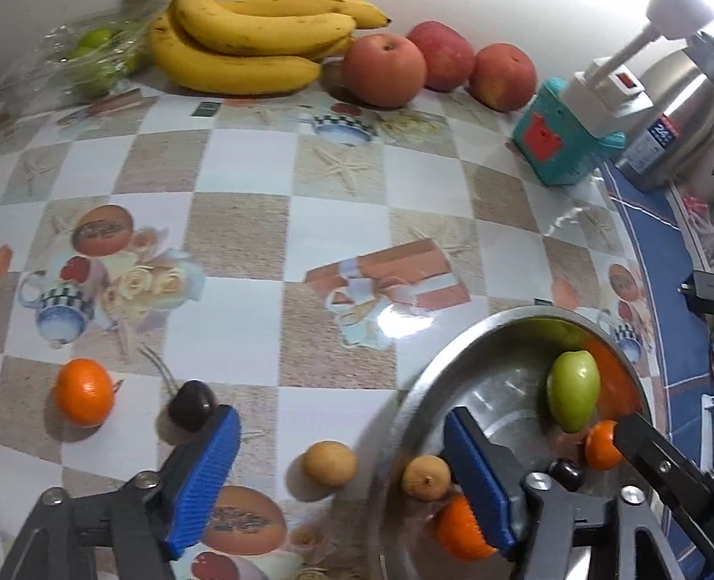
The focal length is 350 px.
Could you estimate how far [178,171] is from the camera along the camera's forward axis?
21.8 cm

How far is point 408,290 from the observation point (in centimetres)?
21.9

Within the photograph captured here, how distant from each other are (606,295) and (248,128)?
1.103 ft

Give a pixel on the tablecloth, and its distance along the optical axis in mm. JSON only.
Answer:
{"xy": [241, 154], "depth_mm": 233}

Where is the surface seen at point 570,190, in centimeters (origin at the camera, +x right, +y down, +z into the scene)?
(22.3, -10.7, 30.7)

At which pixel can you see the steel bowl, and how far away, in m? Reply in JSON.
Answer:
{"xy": [485, 390], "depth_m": 0.203}

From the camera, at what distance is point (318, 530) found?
154mm

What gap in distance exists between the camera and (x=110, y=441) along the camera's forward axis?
147 millimetres

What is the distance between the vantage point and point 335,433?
177mm

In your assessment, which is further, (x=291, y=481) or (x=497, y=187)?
(x=497, y=187)

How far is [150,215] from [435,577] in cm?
29.3

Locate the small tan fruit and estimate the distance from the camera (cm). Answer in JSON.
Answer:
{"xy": [329, 463], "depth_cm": 15.0}

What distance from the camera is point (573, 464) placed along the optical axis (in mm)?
176

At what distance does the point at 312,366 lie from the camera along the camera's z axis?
189mm

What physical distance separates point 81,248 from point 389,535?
0.260 meters

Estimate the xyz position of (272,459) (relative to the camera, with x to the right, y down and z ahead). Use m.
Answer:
(-0.044, 0.089, 0.165)

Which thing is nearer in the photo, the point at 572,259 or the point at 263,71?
the point at 263,71

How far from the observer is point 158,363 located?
0.559ft

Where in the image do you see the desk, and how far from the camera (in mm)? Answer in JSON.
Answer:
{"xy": [247, 222], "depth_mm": 214}

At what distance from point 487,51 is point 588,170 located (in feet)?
0.532

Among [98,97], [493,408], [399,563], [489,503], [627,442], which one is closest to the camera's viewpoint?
[489,503]
